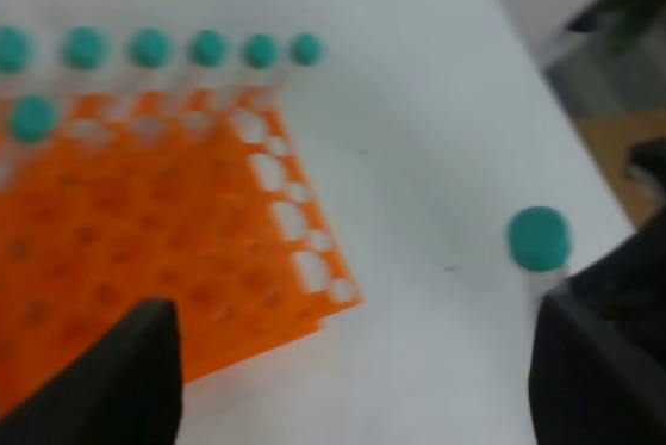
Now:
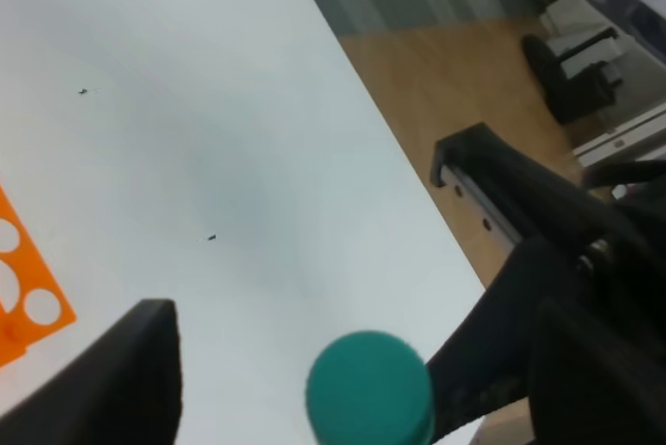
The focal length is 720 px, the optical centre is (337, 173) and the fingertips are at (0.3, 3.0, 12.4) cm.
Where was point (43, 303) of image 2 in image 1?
[343, 288]
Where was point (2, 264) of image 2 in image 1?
[320, 259]
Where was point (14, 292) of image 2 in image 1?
[327, 278]
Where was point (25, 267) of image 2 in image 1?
[334, 262]
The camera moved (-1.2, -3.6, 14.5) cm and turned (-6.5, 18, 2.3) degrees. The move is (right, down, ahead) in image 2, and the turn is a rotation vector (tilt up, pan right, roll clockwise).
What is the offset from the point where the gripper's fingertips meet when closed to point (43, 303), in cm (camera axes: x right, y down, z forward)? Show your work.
Match in image 1: (343, 288)
Lens distortion: small
Without the rotation = (343, 288) rotated by (6.5, -18, -2.3) degrees = (114, 213)
Disparity in y = 213 - 303 = -90 px
Pixels from centre = 213 - 173 = 40 px
Depth = (focal length * move down - pixels from centre * move ahead) / disparity = (720 * (-3.6) - 40 * 14.5) / (-90) = (-2592 - 580) / (-90) = -3172 / (-90) = 35.2 cm
Right of the camera ≈ -14.2 cm
Down from the camera ≈ 6.3 cm
From the fingertips = (right, down, depth) - fingertips = (-14.2, 6.3, 35.2) - (0.3, 3.0, 12.4) = (-14.5, 3.3, 22.8) cm
Between the fingers? no
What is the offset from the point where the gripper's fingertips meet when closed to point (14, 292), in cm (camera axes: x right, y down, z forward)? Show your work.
Match in image 1: (327, 278)
Lens distortion: small
Without the rotation = (327, 278) rotated by (6.5, -18, -2.3) degrees = (96, 203)
Disparity in y = 203 - 292 = -89 px
Pixels from centre = 203 - 173 = 30 px
Depth = (focal length * move down - pixels from centre * move ahead) / disparity = (720 * (-3.6) - 30 * 14.5) / (-89) = (-2592 - 435) / (-89) = -3027 / (-89) = 34.0 cm
Right of the camera ≈ -15.0 cm
Down from the camera ≈ 5.6 cm
From the fingertips = (right, down, depth) - fingertips = (-15.0, 5.6, 34.0) - (0.3, 3.0, 12.4) = (-15.3, 2.6, 21.6) cm
Between the fingers? no
